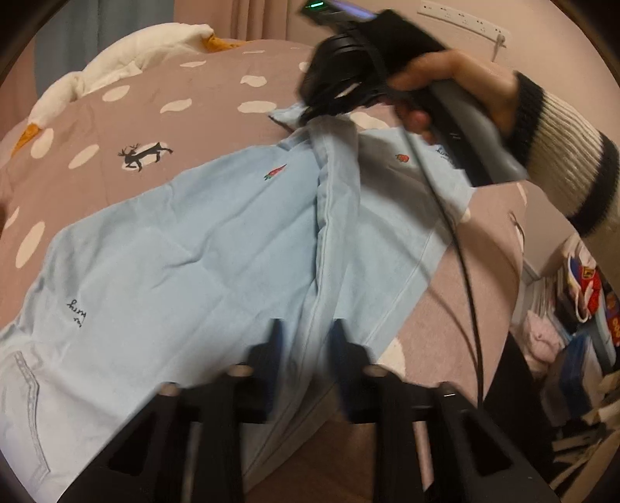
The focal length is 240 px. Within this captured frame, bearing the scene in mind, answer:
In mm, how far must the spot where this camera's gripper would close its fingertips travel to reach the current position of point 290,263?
42

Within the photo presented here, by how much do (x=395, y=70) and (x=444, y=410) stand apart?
0.576ft

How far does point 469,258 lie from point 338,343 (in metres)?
0.160

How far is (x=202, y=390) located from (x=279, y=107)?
1.317 ft

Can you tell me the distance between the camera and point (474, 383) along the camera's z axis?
116mm

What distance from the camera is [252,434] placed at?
0.287 ft

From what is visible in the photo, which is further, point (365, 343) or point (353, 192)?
point (353, 192)

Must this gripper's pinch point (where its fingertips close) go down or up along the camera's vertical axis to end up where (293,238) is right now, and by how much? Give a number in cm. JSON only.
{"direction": "up", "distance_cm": 5.2}

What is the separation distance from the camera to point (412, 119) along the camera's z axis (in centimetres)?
11.8

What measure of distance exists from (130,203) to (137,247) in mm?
43

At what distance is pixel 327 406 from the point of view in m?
0.095

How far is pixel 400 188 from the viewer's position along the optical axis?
0.214 meters

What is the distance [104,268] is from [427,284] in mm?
234

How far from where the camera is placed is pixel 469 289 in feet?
0.521

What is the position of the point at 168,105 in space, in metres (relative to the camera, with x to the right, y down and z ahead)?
(-0.278, -0.318, 0.332)

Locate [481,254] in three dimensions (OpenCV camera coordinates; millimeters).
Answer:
(164, -11, 185)

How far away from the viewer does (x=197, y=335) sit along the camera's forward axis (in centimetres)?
11.6

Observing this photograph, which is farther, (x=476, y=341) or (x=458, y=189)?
(x=458, y=189)

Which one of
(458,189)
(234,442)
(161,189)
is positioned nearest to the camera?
(234,442)

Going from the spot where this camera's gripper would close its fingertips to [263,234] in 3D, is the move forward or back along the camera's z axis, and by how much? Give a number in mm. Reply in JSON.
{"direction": "forward", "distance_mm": 26}

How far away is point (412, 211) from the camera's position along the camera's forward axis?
0.640 ft

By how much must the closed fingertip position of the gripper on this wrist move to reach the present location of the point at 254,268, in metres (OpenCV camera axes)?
(-0.033, -0.033, 0.012)

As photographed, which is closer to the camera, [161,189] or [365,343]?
[365,343]

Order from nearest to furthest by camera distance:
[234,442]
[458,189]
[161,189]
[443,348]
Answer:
[234,442], [443,348], [161,189], [458,189]

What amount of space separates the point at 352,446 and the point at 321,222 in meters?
0.139

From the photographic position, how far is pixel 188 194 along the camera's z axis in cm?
17.0

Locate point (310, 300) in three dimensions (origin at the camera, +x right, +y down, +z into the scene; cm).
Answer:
(0.1, 1.9, 12.6)
